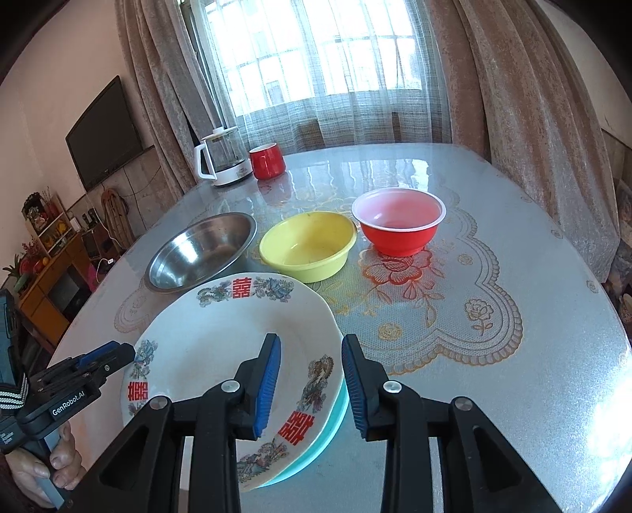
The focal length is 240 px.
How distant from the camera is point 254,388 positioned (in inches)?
2.98

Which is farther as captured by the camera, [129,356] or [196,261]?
[196,261]

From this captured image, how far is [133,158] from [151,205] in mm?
394

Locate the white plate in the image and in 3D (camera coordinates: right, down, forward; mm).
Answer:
(221, 347), at (-84, 68, 211)

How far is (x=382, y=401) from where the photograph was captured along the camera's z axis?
0.071m

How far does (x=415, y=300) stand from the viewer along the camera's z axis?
229 mm

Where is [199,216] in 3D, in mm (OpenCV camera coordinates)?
(-273, -146, 537)

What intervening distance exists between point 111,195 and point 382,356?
212.1cm

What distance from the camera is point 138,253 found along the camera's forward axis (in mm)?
483

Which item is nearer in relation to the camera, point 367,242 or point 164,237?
point 367,242

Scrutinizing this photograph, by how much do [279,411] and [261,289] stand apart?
0.362ft

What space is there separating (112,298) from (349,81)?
108.4cm

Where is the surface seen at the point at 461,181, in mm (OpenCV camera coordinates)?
(316, -198, 411)

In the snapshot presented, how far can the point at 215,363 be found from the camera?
202 mm

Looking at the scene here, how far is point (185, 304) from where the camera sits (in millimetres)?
226

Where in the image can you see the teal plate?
(336,414)

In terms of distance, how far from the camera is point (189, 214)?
1.864ft

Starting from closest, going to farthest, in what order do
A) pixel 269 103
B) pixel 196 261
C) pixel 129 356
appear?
pixel 129 356
pixel 196 261
pixel 269 103

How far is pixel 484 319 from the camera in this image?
0.190 metres
